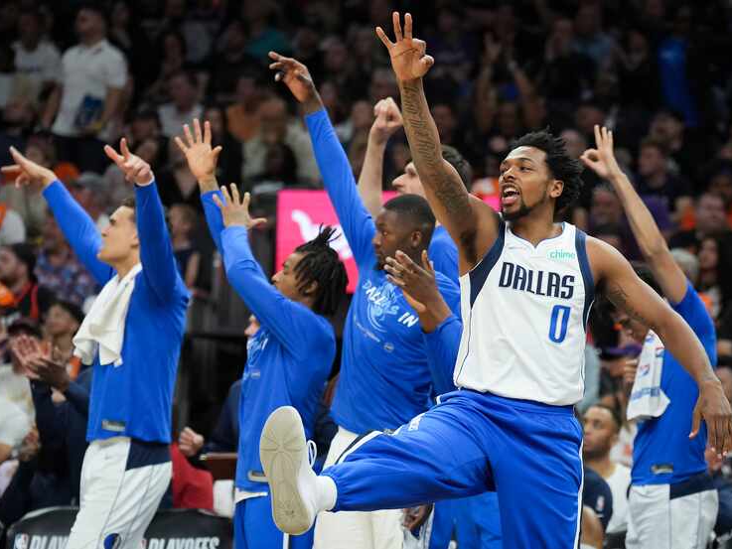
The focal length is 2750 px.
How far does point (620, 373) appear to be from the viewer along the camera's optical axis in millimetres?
19606

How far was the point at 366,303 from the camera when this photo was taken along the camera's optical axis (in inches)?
506

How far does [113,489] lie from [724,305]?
33.8 feet

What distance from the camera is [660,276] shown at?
1318 centimetres

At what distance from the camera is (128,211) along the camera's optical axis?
46.9ft

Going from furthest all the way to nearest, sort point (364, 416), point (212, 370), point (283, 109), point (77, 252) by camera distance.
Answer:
point (283, 109), point (212, 370), point (77, 252), point (364, 416)

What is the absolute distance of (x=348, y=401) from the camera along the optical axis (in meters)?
12.8

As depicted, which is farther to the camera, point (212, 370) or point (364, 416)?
point (212, 370)

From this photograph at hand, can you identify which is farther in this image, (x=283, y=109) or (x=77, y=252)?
(x=283, y=109)

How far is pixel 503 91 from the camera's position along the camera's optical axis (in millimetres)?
28107

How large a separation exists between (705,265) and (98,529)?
10.6 m

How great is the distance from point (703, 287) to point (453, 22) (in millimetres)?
7681

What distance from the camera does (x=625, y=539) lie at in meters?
14.7

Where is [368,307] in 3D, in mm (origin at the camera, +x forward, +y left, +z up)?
(12797, -14, -152)

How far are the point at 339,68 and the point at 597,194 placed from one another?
5.37m

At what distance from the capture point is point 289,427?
940cm

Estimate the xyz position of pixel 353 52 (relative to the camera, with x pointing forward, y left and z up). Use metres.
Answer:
(29.44, 0.14, 2.38)

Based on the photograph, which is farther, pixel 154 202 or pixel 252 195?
pixel 252 195

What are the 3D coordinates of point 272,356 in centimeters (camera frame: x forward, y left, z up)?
(1311, 44, -39)

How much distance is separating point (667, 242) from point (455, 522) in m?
11.4

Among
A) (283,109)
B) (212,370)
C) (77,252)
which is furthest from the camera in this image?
(283,109)

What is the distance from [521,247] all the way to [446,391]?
1531mm

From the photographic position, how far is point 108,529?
13.0m
